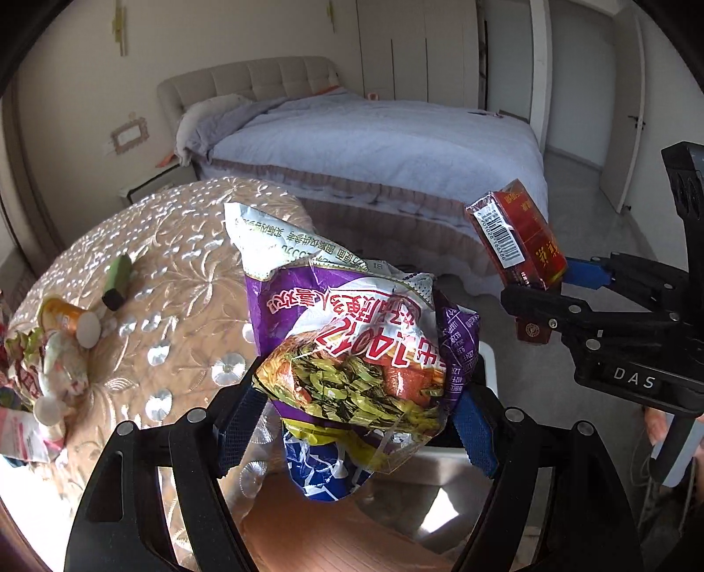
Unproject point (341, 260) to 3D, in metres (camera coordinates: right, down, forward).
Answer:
(-0.004, -0.012, 0.094)

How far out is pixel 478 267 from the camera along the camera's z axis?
2.544ft

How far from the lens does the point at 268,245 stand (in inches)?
3.75

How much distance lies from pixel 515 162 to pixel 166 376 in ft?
2.72

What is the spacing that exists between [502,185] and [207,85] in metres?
2.01

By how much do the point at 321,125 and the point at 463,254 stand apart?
756 mm

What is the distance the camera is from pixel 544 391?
60.6cm

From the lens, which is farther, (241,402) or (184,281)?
(184,281)

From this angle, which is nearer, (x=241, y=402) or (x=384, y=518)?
(x=241, y=402)

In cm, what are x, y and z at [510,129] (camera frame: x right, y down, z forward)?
(75.4, -79.7, 96.6)

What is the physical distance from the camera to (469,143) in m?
0.66

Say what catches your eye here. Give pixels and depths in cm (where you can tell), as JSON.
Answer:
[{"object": "white cap", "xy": [89, 330]}, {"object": "round table", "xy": [176, 264], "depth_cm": 24.4}, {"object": "crumpled noodle wrapper", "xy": [352, 352], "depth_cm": 7.6}]

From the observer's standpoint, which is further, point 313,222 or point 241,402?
point 313,222

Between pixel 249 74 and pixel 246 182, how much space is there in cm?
204.4

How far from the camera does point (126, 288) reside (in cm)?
21.9

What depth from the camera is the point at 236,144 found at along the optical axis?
3.633 ft

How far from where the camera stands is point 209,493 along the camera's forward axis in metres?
0.04

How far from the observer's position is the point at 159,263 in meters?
0.25
